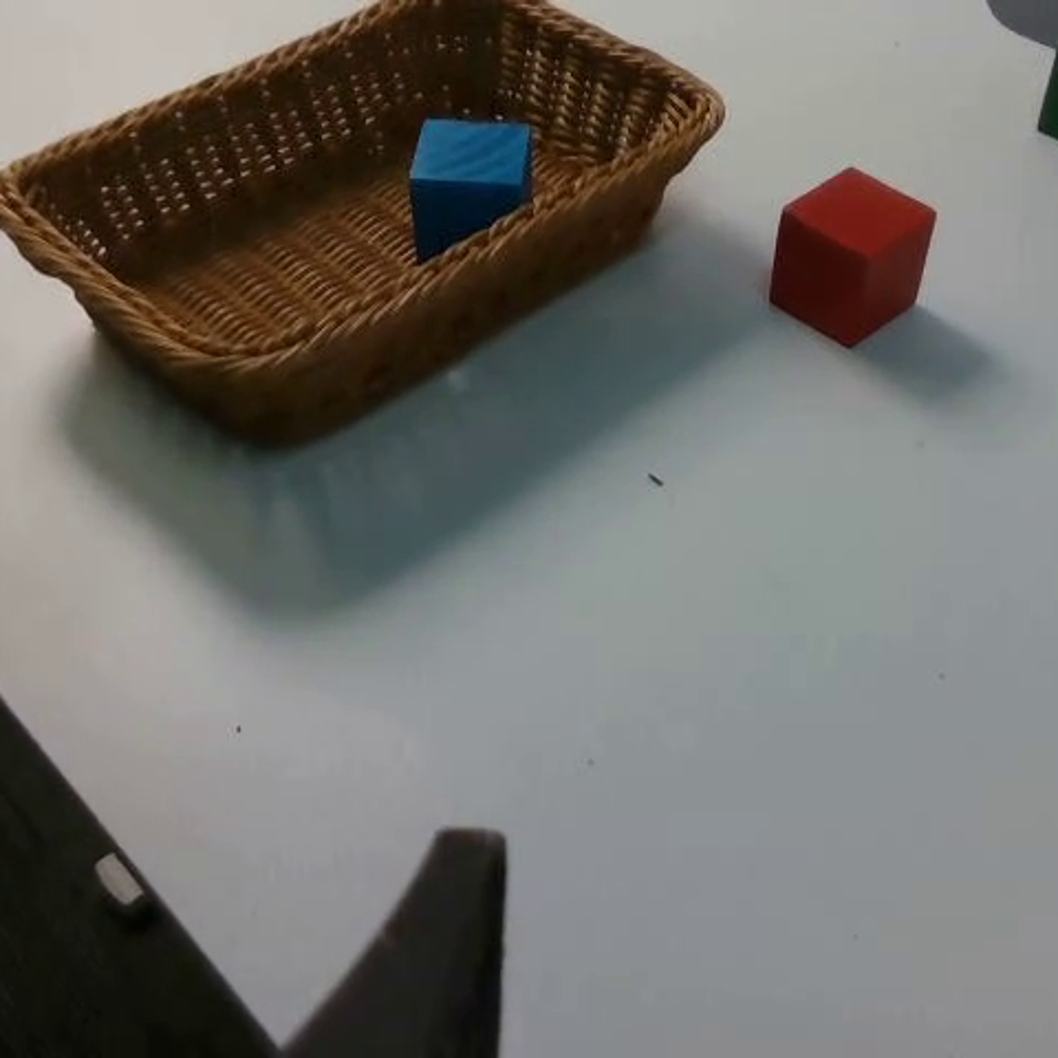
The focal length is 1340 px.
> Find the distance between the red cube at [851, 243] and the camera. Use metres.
Estimated at 0.575 metres.
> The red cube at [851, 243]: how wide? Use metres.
I'd estimate 0.073 metres.
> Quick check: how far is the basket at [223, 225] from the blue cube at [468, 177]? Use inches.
About 5.5 inches apart.
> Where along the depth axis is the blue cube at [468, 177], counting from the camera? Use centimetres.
That's 58.6 centimetres.
